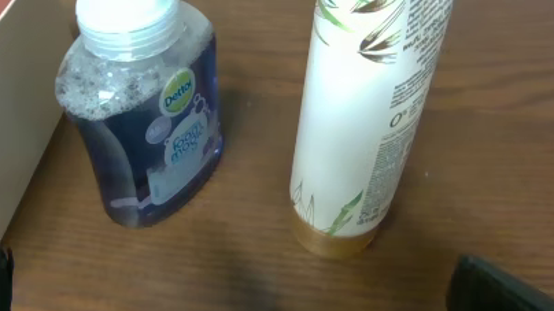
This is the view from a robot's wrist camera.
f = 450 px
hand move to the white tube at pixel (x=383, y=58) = Right 48 mm / up 32 mm / forward 63 mm.
